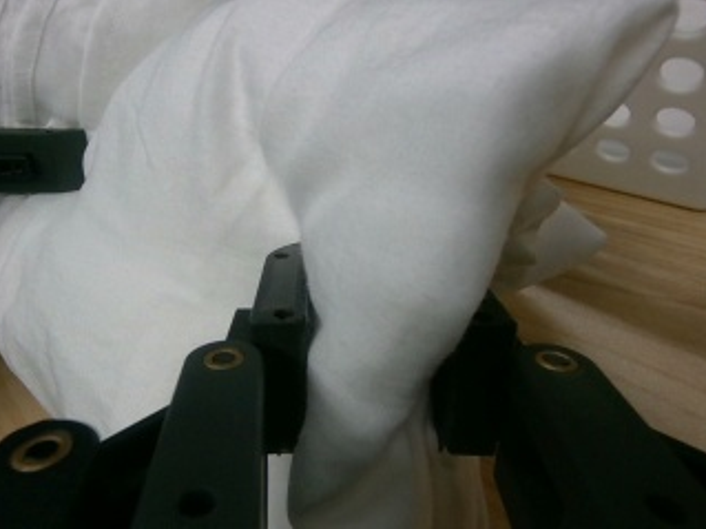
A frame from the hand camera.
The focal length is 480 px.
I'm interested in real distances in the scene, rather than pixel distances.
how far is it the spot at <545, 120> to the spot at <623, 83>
I'd say 0.6 in.
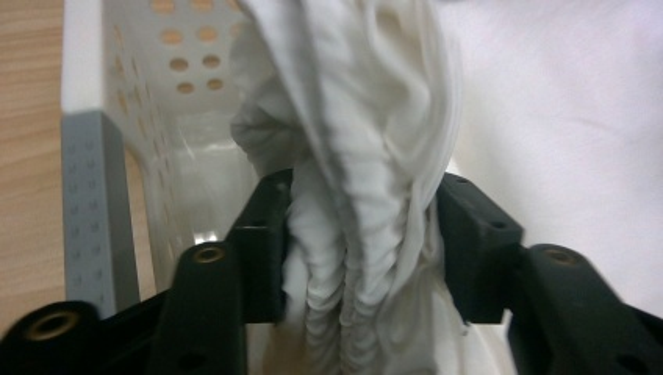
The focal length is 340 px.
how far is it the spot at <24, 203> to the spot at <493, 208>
I'd say 7.9 in.
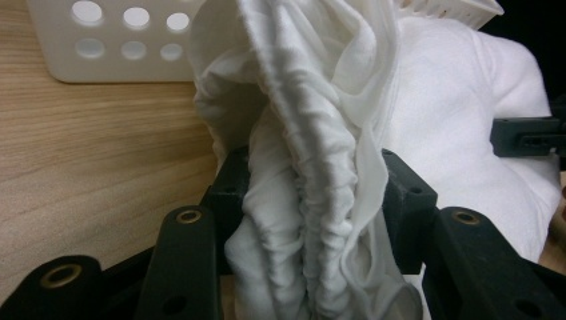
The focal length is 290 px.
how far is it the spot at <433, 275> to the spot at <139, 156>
I'd say 4.3 in.
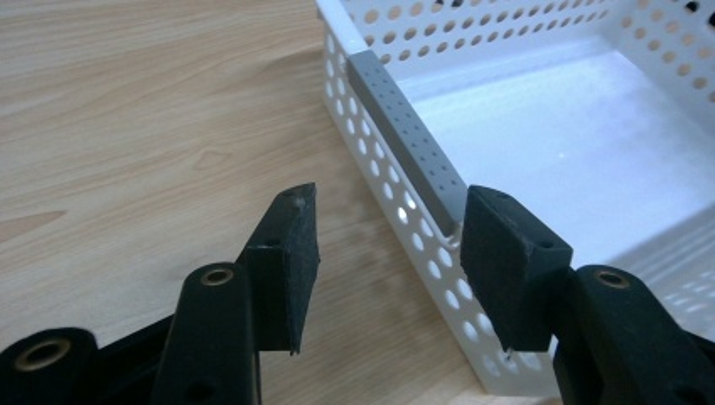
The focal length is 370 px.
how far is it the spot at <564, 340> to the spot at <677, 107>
I'd say 12.2 in.
